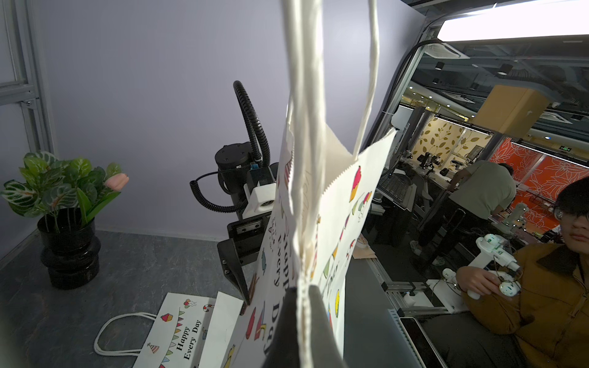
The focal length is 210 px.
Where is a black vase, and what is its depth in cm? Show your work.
Position in the image: (72, 246)
Edge pixels: (58, 211), (80, 285)
Size in pixels = sqrt((80 - 58)^2 + (285 - 211)^2) = 77 px
True size: about 19.3 cm
Distance from the camera = focal length * true size / size in pixels = 210 * 19.3 / 77 = 52.6 cm
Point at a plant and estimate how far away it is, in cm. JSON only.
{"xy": [62, 184], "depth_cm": 45.8}
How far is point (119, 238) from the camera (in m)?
0.690
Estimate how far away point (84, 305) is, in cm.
51.4
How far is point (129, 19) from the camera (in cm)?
51.5
